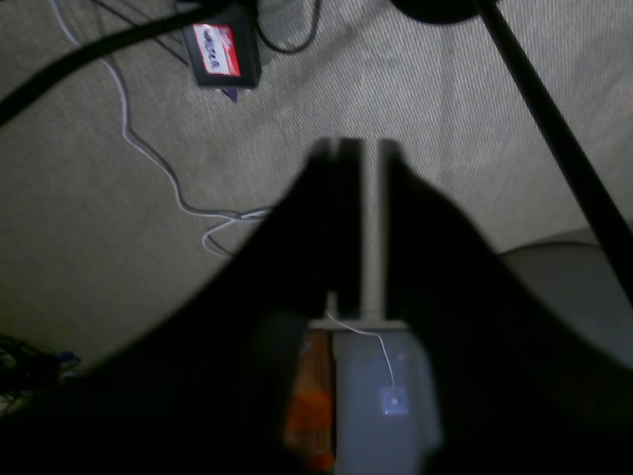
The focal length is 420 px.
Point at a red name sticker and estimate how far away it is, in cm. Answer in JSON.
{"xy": [213, 35], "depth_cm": 59.1}
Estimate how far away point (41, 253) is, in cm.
109.4
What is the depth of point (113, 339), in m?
1.47
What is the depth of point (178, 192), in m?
0.94
